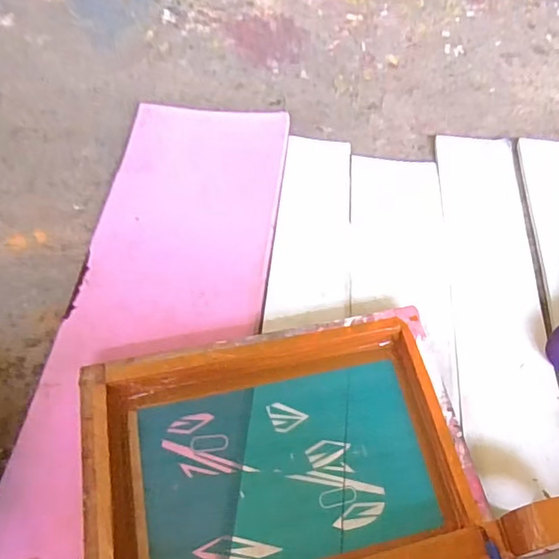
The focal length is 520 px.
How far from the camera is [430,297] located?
2.568 ft

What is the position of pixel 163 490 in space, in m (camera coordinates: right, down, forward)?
(-0.143, 0.265, 0.650)

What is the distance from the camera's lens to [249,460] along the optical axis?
0.667m

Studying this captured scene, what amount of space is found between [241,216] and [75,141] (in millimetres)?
339

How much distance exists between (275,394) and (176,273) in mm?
261

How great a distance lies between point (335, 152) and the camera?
0.998 metres

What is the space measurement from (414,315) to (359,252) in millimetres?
170

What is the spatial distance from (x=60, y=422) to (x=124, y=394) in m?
0.085

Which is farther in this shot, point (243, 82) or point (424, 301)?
point (243, 82)

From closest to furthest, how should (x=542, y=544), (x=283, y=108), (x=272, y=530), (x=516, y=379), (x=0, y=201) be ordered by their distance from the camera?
(x=542, y=544), (x=272, y=530), (x=516, y=379), (x=0, y=201), (x=283, y=108)

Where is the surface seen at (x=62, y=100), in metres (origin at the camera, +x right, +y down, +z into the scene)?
(-0.368, -0.300, 1.116)

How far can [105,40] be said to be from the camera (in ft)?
3.954

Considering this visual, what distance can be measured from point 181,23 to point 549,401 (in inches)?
40.48

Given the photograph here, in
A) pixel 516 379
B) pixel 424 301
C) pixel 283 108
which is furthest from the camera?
pixel 283 108

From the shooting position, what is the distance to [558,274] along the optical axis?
0.789 meters

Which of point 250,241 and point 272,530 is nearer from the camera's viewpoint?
point 272,530

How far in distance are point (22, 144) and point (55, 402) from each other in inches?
20.13

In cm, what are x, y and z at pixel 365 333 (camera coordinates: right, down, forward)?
(12.2, 7.7, 72.1)

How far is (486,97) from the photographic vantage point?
106.6cm

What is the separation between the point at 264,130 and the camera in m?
1.026

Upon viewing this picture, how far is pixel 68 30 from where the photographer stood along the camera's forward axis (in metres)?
1.230

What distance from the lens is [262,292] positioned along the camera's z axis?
825 millimetres

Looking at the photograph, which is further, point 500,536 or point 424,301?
point 424,301
